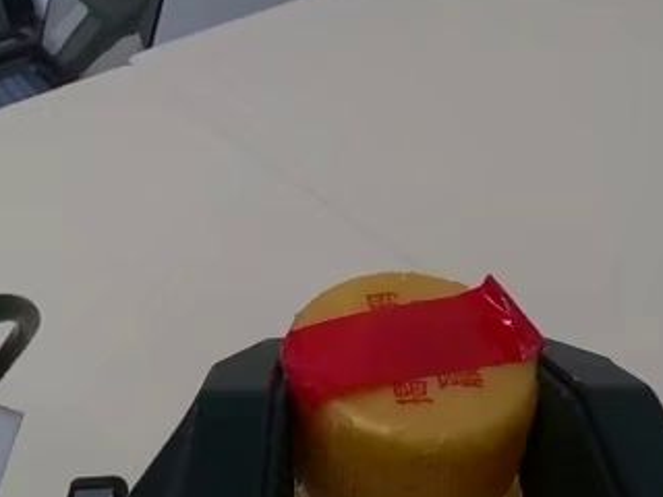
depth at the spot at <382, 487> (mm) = 80
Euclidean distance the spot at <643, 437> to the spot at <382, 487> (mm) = 25
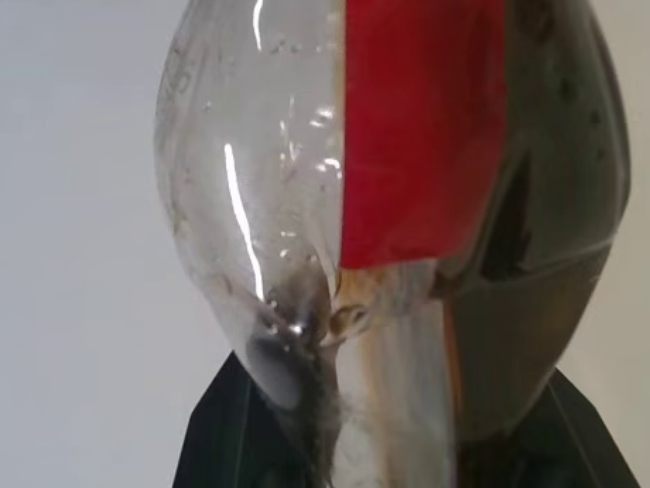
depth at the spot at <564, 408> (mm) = 73
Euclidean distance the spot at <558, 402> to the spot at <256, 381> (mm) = 40
